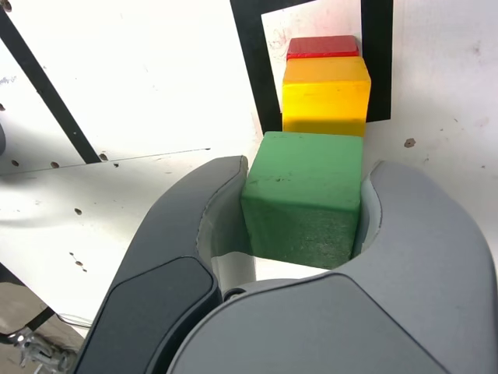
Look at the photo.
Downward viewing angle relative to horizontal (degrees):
50
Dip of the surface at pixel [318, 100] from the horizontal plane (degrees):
3
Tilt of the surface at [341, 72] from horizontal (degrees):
88
